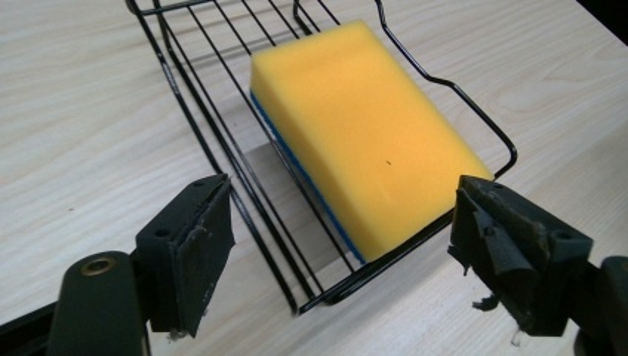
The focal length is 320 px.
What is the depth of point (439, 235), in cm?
20.9
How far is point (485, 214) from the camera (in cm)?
8.4
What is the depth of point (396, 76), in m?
0.17
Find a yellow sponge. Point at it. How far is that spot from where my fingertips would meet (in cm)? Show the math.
Where the fingertips would meet: pixel (341, 199), depth ≈ 11.4 cm
Yellow sponge: pixel (363, 134), depth ≈ 14.7 cm
Forward = object depth − fingertip depth = 14.7 − 11.4 = 3.3 cm
Right of the fingertips ≈ 1.3 cm
Down from the fingertips ≈ -2.7 cm
Straight-line distance = √(forward² + right² + down²) = √(3.3² + 1.3² + (-2.7)²) = 4.5 cm
